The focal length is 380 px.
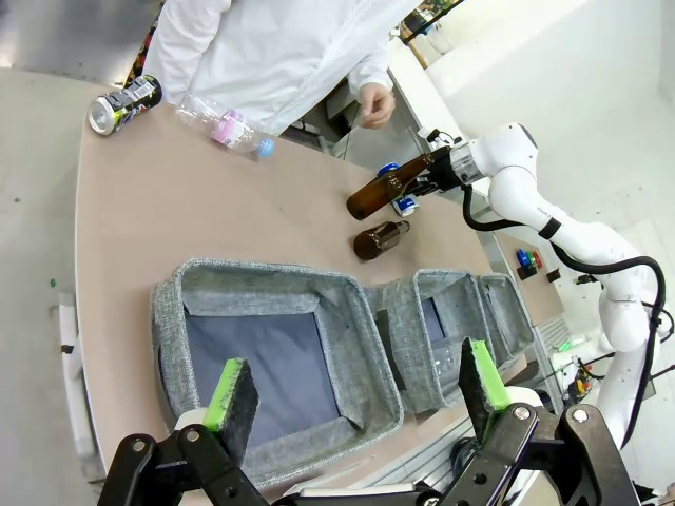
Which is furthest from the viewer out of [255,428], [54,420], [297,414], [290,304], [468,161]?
[54,420]

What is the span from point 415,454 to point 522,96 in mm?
2259

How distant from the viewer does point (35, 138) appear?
3.637 ft

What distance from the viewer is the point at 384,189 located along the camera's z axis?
0.709 m

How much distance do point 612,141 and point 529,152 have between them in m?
2.913

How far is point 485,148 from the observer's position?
0.706 m

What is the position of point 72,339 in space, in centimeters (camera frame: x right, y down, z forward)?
(-82.2, 25.1, 96.5)

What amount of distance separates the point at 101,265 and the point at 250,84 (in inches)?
16.79

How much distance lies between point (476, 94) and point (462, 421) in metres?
1.896

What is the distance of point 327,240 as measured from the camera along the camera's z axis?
0.657 m

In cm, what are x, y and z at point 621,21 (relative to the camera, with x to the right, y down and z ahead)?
(168.8, -141.2, 148.6)

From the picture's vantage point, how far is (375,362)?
20.03 inches

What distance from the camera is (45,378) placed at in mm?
864

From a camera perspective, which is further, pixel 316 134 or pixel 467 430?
pixel 316 134

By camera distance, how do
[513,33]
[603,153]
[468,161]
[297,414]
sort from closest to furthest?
1. [297,414]
2. [468,161]
3. [513,33]
4. [603,153]

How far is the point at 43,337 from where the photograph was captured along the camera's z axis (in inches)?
35.92

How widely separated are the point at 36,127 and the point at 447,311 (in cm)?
161.6

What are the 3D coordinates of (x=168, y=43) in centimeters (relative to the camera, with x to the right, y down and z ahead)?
(-26.6, -33.7, 49.3)

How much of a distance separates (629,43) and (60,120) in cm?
315.5

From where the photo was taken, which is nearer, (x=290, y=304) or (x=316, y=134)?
(x=290, y=304)

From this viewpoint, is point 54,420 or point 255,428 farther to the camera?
point 54,420

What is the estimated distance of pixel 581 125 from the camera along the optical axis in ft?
8.274

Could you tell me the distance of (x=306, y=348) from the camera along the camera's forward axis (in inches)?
20.08
